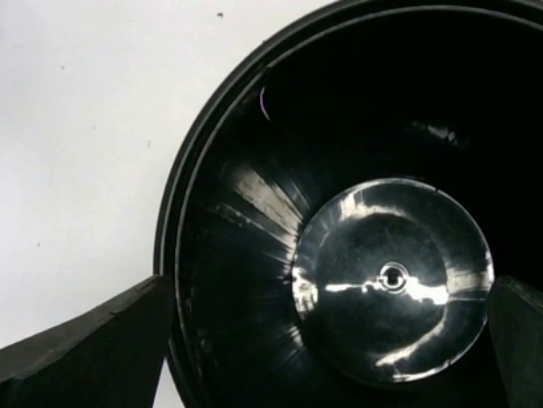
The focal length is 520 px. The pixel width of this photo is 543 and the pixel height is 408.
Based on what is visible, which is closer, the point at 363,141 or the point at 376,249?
the point at 363,141

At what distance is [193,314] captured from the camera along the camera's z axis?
23.2cm

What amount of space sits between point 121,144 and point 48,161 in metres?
0.07

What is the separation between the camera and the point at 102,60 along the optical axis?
0.54m

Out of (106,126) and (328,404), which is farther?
(106,126)

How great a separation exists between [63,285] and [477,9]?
430 mm

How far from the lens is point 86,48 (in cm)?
54.4

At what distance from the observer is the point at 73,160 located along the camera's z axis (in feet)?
1.72

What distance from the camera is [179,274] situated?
8.83 inches

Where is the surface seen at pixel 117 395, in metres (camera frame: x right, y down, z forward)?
(-0.032, 0.041, 0.114)

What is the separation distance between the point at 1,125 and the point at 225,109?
0.40m

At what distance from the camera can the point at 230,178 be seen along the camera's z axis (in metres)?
0.26

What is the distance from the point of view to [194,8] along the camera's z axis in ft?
1.76

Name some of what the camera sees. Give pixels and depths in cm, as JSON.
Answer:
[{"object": "bin", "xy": [236, 230], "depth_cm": 29.7}]

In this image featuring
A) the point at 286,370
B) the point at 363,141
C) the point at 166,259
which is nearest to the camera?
the point at 166,259

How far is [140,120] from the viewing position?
0.52 m

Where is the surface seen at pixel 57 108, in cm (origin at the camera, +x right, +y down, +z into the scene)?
(-20.5, -9.3, 53.6)

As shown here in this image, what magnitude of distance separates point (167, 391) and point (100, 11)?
14.77 inches
